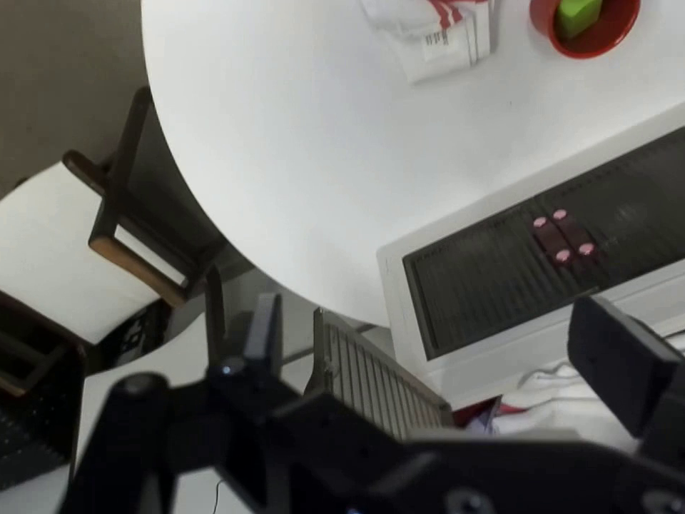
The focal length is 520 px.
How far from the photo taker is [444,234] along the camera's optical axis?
2.458 feet

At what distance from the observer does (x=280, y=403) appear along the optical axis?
0.100 metres

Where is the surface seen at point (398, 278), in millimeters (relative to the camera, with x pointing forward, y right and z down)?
(733, 78, 30)

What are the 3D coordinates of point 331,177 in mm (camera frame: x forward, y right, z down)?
(737, -16, -112)

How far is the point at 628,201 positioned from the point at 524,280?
0.151 meters

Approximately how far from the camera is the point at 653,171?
632 mm

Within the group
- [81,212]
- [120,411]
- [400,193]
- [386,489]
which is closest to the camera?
[386,489]

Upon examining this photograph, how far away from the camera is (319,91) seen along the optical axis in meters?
0.663

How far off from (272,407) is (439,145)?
654 millimetres

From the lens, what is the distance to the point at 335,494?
0.272 ft

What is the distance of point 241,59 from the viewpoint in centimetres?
63.9

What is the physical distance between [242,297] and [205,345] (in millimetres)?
266

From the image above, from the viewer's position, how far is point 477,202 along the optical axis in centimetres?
75.9

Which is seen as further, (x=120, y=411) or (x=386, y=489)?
(x=120, y=411)

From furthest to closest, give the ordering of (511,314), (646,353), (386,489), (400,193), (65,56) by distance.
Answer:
(65,56)
(400,193)
(511,314)
(646,353)
(386,489)

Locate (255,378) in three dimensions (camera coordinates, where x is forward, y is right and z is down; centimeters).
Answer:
(11.2, -1.9, 2.6)

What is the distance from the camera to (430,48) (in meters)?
0.610

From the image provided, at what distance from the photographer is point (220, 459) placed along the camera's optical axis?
115 millimetres

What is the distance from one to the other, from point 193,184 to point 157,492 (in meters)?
0.698

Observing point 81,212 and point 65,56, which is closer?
point 81,212

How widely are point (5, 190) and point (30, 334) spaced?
52.8 centimetres

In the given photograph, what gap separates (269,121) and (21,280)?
0.958 m

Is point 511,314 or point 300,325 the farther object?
point 300,325
